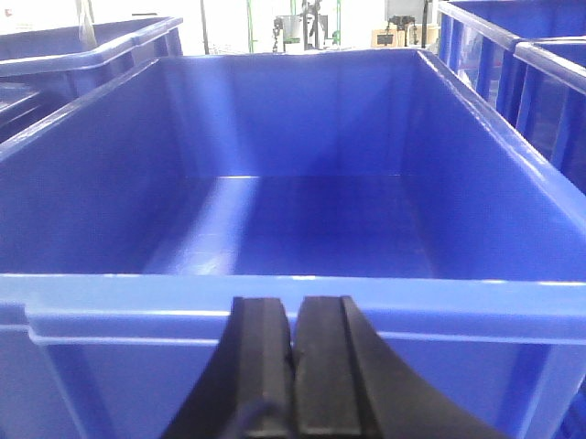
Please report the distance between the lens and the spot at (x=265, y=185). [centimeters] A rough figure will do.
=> Estimated at 62 centimeters.
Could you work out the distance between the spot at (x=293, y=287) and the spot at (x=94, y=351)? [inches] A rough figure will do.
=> Straight line: 3 inches.
